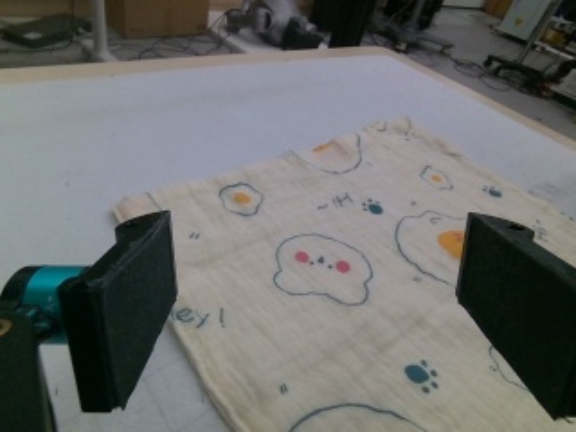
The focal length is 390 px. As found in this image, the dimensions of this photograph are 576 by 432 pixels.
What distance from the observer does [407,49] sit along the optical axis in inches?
123.17

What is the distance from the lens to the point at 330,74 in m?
0.45

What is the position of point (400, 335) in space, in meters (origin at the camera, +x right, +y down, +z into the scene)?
(0.055, 0.059, 0.192)

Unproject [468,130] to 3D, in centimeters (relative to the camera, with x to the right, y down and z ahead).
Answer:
(19.1, -9.0, 41.5)

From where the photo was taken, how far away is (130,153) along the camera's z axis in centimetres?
25.6

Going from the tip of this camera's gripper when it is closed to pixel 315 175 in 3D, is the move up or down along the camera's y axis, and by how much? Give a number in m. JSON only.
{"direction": "up", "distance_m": 0.037}

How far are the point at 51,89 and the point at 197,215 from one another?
17.9 centimetres

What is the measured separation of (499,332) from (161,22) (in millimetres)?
2479

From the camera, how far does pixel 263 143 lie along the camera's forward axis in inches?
11.95

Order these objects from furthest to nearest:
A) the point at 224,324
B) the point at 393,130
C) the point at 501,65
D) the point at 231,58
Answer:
the point at 501,65 → the point at 231,58 → the point at 393,130 → the point at 224,324

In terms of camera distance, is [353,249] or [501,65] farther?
[501,65]

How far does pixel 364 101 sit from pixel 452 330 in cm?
27.6

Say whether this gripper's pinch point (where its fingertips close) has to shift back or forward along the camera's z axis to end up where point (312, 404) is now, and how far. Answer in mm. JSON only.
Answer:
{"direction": "forward", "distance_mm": 43}

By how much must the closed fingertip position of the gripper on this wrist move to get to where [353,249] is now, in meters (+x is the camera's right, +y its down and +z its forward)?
(0.032, 0.012, 0.119)

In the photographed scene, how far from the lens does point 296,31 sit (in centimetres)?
228.7

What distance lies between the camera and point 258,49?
226.6cm

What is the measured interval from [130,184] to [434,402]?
0.648 ft

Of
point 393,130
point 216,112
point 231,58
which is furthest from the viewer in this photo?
point 231,58

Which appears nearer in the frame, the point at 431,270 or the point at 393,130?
the point at 431,270

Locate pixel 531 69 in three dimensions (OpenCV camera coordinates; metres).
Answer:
(1.905, -1.147, 3.074)

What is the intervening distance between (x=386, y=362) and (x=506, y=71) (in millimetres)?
3694

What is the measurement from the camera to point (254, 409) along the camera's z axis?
15.0 cm

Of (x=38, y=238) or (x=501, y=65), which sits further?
(x=501, y=65)

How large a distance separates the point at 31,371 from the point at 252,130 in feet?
0.92

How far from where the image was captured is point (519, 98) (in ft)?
9.08

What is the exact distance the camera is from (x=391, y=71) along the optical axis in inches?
20.40

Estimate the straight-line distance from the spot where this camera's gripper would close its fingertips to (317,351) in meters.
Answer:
0.08
